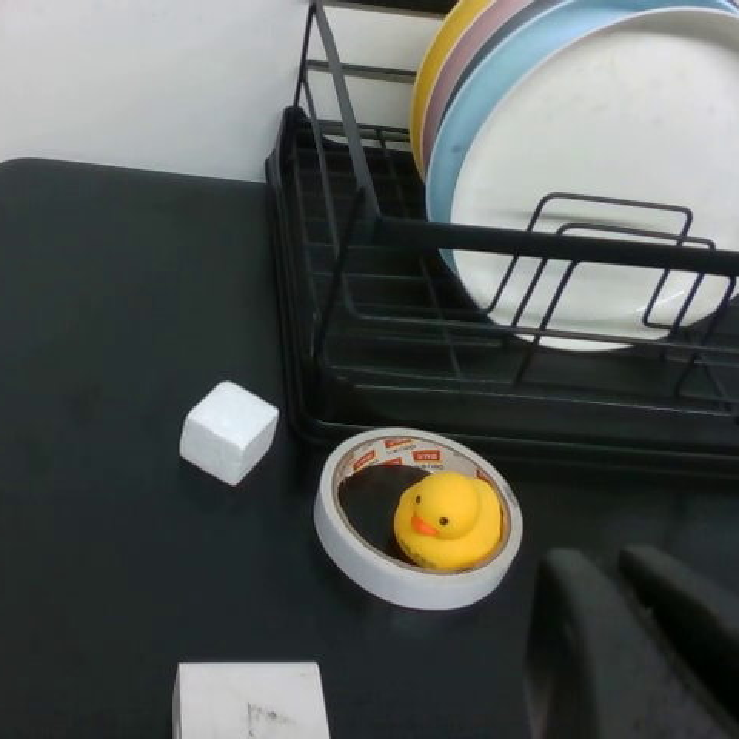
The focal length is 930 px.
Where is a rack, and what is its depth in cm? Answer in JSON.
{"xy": [390, 345], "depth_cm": 54.6}
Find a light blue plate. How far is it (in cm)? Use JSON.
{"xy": [567, 22], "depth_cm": 46.0}
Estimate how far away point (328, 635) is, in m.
0.40
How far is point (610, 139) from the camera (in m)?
0.50
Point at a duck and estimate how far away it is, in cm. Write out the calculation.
Location: (447, 516)
Edge pixels: (394, 520), (501, 520)
Apparent size = 501 − 394 = 107 px
True size ≈ 4.9 cm
Distance from the camera = focal length × true size / apparent size = 930 × 4.9 / 107 = 42.6 cm
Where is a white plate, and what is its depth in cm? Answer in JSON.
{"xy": [631, 114], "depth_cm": 49.1}
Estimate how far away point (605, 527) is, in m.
0.47
